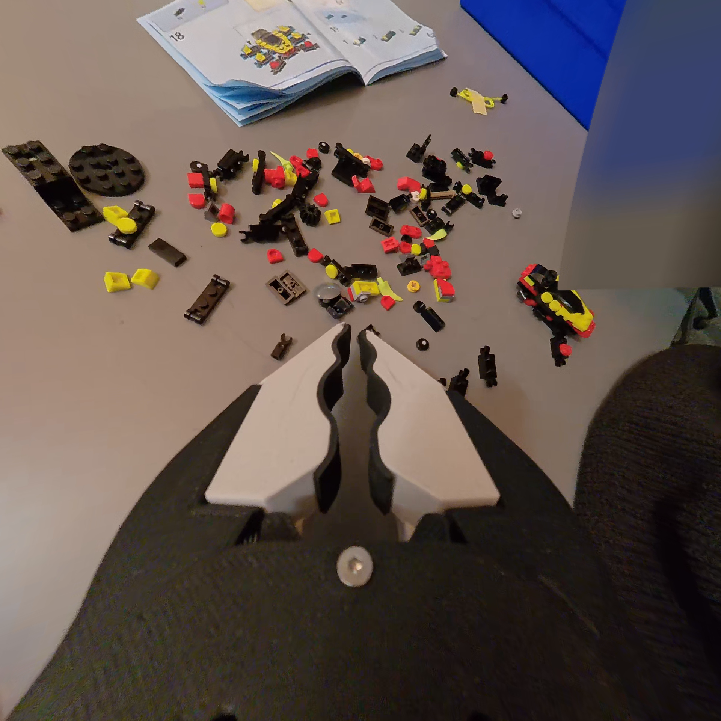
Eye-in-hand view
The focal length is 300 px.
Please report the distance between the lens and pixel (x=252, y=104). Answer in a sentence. The depth is 20 cm.
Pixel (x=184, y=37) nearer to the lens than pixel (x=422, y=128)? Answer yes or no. Yes.
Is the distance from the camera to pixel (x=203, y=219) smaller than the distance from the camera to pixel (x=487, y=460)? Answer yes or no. No.
